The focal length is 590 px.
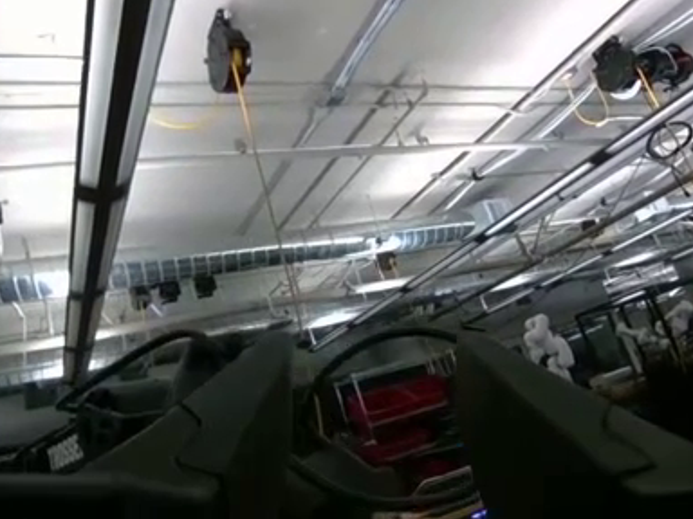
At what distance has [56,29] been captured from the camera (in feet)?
7.27

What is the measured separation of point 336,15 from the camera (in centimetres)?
260.4

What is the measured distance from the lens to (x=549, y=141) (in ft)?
14.26

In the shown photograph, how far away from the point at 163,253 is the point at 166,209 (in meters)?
0.46

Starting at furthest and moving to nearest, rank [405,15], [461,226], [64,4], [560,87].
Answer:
[461,226] > [560,87] > [405,15] > [64,4]

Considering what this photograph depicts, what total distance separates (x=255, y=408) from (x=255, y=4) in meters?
2.59

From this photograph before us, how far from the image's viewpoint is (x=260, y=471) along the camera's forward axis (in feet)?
0.24

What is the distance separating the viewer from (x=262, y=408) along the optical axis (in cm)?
7.5

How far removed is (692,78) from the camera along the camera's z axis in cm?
380.0

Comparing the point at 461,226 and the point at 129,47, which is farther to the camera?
the point at 461,226

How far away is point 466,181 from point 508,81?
1.22 m

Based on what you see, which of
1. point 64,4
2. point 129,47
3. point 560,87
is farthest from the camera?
point 560,87

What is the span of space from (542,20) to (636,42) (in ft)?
2.93

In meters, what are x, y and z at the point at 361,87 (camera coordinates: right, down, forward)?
(0.078, -0.935, 3.164)

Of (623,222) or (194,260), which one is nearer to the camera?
(194,260)

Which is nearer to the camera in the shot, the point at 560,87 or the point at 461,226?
the point at 560,87

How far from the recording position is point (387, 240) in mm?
4750

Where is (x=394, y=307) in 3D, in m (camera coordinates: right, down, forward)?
(0.430, 0.439, 5.402)

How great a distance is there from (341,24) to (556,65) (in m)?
1.58

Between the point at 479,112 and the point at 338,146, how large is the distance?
37.97 inches

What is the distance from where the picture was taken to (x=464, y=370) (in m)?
0.10

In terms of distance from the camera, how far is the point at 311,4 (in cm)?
249.9

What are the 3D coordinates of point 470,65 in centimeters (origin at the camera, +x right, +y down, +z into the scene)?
(69.1, -109.3, 331.2)
